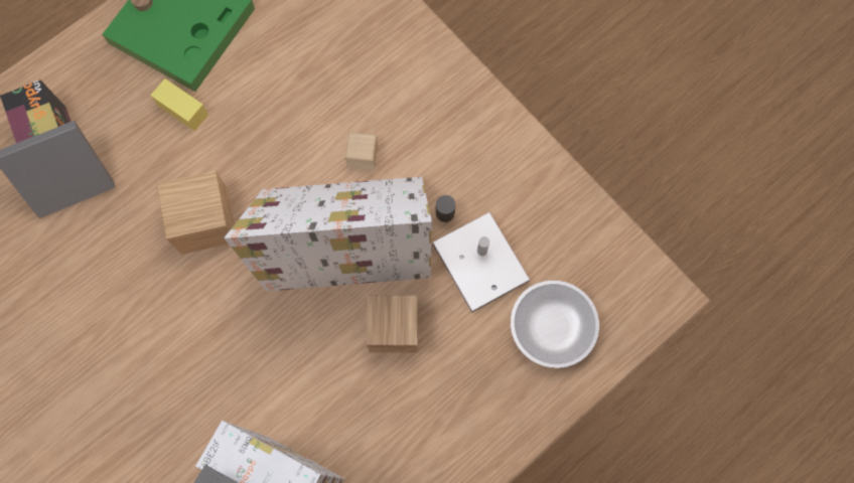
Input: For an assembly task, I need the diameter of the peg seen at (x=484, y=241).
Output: ~1 cm
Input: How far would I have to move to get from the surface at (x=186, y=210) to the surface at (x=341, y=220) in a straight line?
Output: ~19 cm
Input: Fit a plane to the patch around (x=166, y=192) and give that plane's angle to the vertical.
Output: ~90 degrees
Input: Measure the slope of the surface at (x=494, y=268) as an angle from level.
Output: ~0 degrees
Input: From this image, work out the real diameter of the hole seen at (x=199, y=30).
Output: ~2 cm
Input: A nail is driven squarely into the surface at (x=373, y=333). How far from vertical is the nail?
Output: ~0 degrees
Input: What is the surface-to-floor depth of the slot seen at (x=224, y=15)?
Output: ~1 cm
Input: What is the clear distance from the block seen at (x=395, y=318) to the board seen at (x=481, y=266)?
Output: ~4 cm
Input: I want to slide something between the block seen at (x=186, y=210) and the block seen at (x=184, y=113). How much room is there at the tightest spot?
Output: ~7 cm
